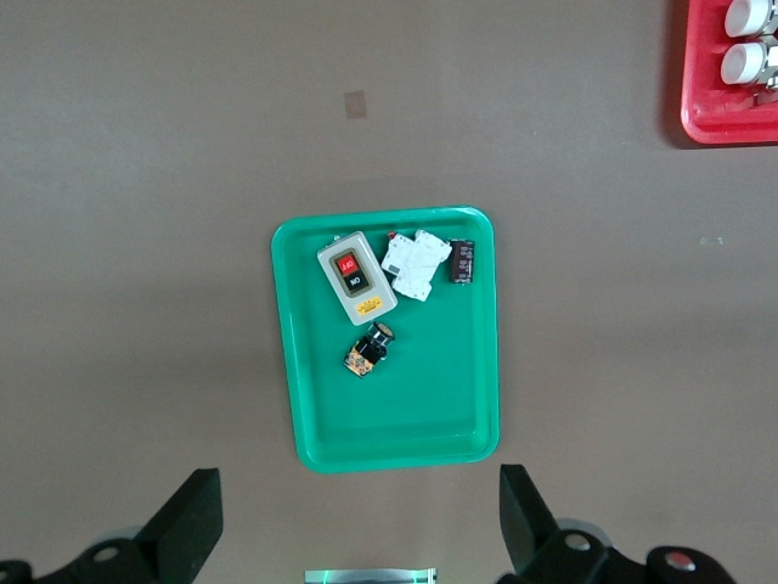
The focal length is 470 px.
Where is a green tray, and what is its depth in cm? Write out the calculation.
Position in the image: (401, 415)
Edges: (380, 212), (400, 466)
Size in pixels = sqrt((400 - 380)**2 + (466 - 212)**2) = 255 px
True size ~ 33.4 cm
Depth = focal length * true size / size in pixels = 470 * 33.4 / 255 = 61.6 cm
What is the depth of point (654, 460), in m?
0.660
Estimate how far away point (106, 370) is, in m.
0.611
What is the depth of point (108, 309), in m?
0.594
